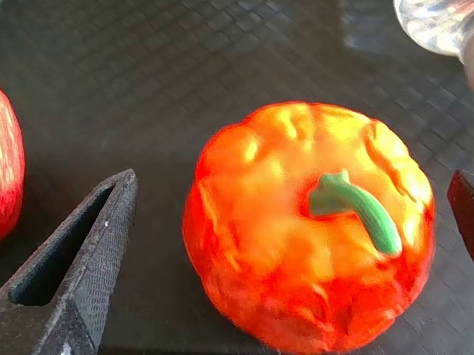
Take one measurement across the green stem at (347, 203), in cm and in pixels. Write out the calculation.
Physical size ≈ 2.2 cm
Edge pixels: (316, 187), (396, 228)
Size in the image = √((396 − 316)² + (228 − 187)²) = 90 px
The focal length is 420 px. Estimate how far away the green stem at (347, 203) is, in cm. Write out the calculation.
Distance = focal length × physical size ÷ size in the image = 420 × 2.2 ÷ 90 = 10.3 cm
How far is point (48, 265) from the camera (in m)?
0.082
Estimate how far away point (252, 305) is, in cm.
11.2
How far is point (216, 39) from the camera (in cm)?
20.7
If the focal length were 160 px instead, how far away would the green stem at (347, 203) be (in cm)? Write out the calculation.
Distance = focal length × physical size ÷ size in the image = 160 × 2.2 ÷ 90 = 3.9 cm
